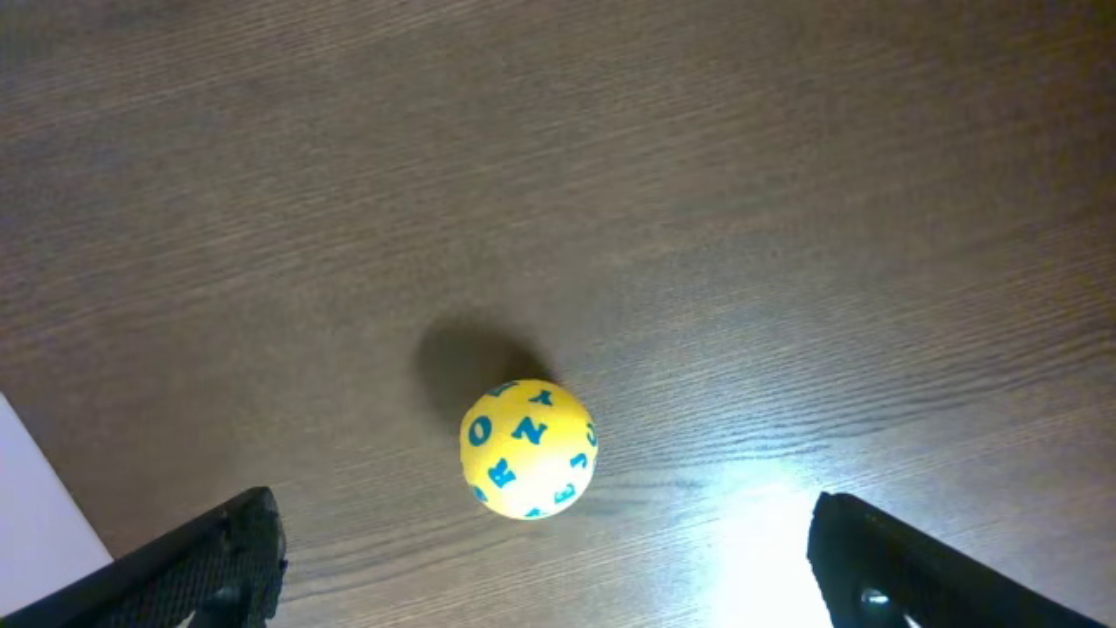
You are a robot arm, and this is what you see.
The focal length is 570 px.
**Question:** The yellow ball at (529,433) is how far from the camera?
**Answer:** 24.7 cm

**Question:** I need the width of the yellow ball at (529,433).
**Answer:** 6.2 cm

